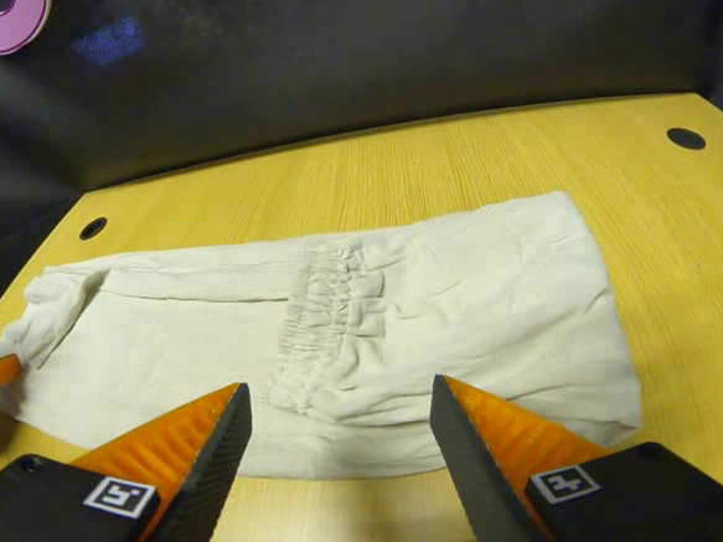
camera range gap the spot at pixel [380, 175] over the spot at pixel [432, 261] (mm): 150
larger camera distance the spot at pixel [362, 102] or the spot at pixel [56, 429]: spot at pixel [362, 102]
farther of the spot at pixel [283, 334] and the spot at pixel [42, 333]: spot at pixel [42, 333]
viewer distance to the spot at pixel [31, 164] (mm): 507
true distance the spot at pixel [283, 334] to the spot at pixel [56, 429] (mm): 262
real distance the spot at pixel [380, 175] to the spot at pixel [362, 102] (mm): 144
